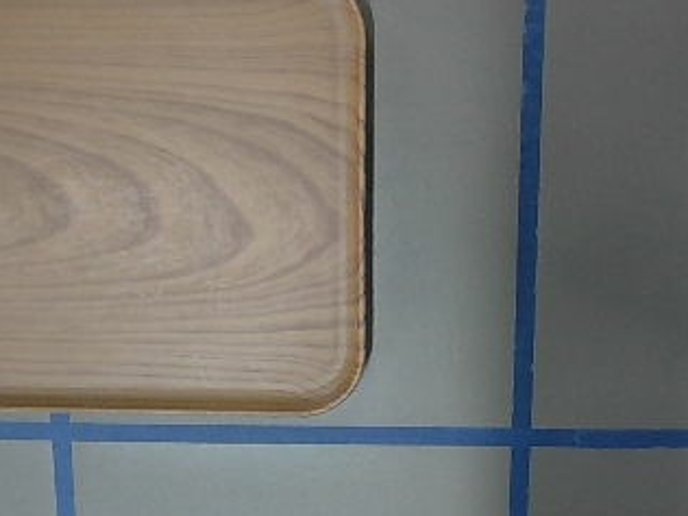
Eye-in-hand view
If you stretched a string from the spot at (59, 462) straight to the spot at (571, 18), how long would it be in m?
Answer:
0.350 m
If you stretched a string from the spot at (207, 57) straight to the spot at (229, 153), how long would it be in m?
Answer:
0.048 m
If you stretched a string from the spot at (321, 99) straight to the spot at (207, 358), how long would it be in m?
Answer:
0.146 m
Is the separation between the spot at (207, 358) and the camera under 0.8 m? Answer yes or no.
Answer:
yes
